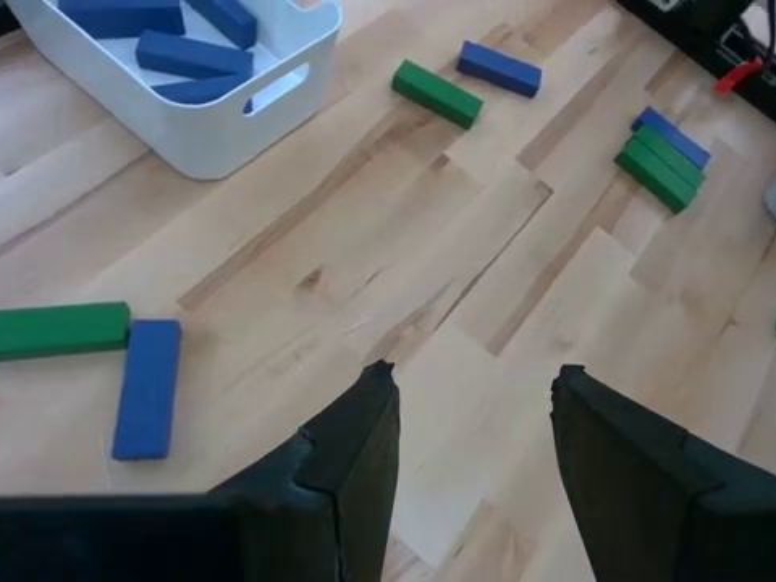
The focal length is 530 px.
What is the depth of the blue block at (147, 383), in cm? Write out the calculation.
Physical span ~ 7.5 cm
Edge pixels: (139, 459), (155, 320)
Span in pixels = sqrt((155 - 139)**2 + (459 - 320)**2) = 140 px
Distance = focal length * physical span / span in pixels = 530 * 7.5 / 140 = 28.4 cm
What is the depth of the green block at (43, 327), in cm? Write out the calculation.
Physical span ~ 2.7 cm
Edge pixels: (42, 307), (46, 357)
Span in pixels = sqrt((46 - 42)**2 + (357 - 307)**2) = 50 px
Distance = focal length * physical span / span in pixels = 530 * 2.7 / 50 = 28.6 cm
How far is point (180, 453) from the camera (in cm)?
28.4
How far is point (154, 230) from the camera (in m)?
0.331
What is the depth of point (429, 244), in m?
0.380
